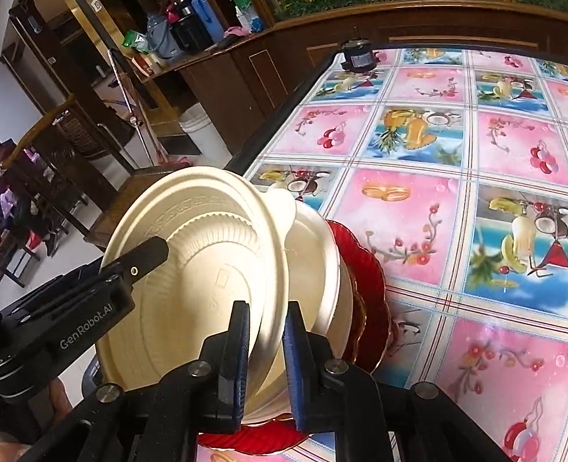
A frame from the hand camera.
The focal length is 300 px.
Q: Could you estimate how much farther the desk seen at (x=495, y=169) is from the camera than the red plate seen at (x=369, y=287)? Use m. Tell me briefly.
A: It's 0.061 metres farther away.
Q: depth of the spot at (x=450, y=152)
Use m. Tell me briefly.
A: 0.312 metres or so.
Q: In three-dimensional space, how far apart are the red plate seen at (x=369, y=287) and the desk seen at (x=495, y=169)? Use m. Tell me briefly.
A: Somewhere around 0.218 metres.
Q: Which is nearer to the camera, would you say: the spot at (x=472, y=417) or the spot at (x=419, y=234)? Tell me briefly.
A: I'd say the spot at (x=472, y=417).
